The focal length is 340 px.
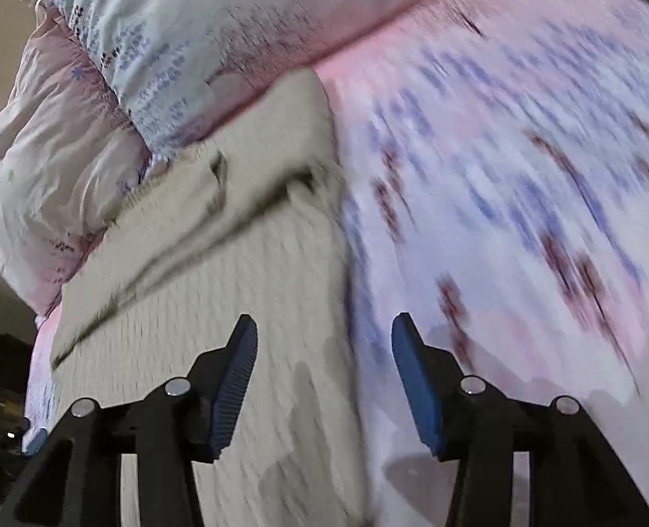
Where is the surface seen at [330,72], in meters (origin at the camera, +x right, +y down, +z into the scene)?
(0.005, -0.179, 0.280)

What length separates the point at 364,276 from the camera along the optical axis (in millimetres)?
156

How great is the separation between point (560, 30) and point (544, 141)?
12.0cm

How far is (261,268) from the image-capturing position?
0.194m

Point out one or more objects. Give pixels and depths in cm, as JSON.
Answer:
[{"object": "sheet", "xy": [545, 191], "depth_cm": 12.1}]

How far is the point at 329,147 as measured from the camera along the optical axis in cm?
20.5

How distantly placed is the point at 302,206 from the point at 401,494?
6.17 inches

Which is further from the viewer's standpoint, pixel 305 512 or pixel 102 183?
pixel 102 183

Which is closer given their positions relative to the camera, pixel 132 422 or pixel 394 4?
pixel 132 422

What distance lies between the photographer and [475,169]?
0.147 meters

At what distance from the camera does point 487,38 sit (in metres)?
0.185

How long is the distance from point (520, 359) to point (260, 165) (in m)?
0.214

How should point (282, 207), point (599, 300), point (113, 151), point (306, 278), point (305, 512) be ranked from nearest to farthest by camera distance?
point (599, 300), point (305, 512), point (306, 278), point (282, 207), point (113, 151)

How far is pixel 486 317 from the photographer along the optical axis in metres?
0.115

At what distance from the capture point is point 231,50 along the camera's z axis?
0.275m

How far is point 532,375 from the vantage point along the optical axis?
3.77 inches

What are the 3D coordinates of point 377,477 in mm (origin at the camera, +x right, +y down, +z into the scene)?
(20, 81, 109)

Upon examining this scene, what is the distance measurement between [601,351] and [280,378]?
5.32 inches
